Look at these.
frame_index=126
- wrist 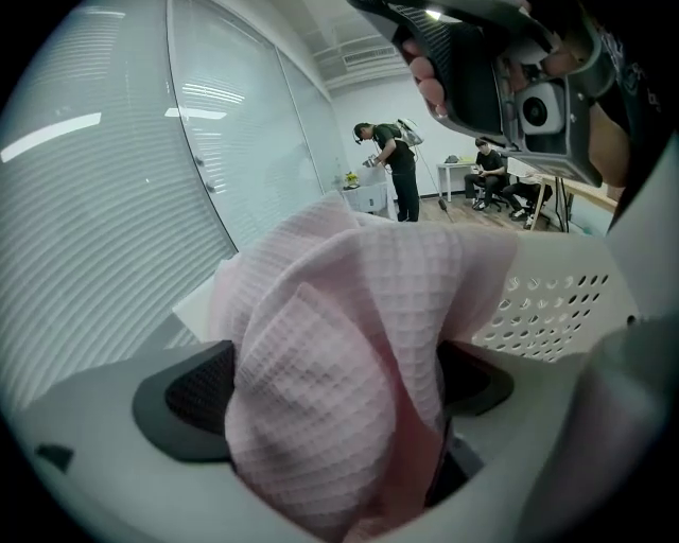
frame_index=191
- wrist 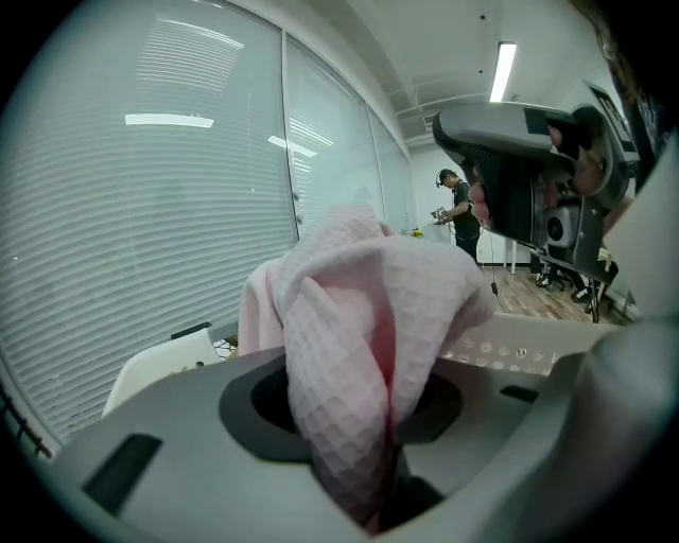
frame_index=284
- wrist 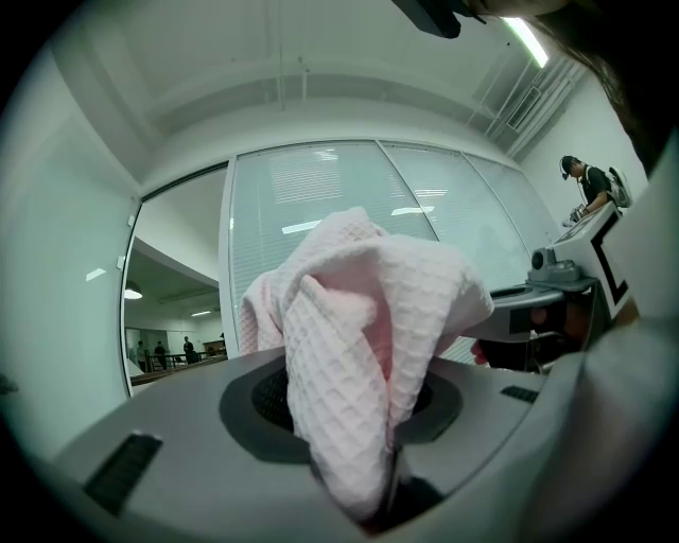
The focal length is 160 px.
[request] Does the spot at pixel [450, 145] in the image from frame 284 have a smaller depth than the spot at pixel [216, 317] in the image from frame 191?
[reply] No
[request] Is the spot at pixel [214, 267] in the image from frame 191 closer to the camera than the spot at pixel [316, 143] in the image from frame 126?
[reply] Yes
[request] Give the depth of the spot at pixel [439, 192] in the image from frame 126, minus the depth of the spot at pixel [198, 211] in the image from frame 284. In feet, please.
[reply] 4.2 ft
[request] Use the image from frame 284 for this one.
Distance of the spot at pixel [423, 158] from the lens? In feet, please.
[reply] About 3.5 ft
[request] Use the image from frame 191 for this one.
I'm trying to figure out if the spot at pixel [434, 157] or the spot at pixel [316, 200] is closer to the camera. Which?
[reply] The spot at pixel [316, 200]
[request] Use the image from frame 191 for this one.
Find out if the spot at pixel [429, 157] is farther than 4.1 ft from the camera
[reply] Yes
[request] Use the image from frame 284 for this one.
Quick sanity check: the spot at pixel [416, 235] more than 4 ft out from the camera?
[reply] No
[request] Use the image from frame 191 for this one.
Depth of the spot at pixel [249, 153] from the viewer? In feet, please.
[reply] About 1.4 ft
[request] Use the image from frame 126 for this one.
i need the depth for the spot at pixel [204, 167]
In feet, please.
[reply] About 1.2 ft
